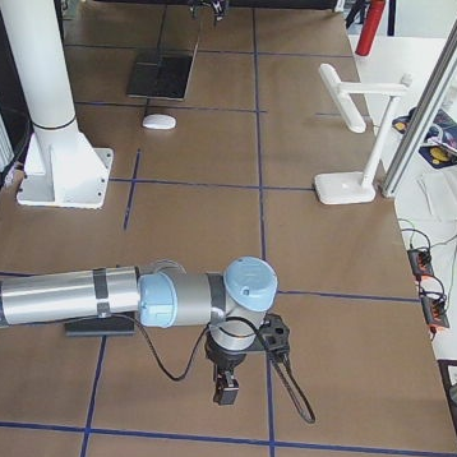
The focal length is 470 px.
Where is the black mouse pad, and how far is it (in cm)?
(97, 326), 115.1 cm
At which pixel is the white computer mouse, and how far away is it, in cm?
(158, 121), 163.0 cm
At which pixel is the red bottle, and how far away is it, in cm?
(373, 18), 199.4 cm
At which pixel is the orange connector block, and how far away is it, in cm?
(432, 298), 129.8 cm
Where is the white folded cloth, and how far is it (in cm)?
(442, 195), 158.4 cm
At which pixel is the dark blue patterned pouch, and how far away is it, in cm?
(441, 129), 175.9 cm
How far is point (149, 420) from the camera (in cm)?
103.3
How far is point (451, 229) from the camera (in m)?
1.51
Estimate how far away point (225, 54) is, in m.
1.94
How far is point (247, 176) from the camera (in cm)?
150.0
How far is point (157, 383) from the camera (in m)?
1.09
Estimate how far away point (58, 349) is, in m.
1.14
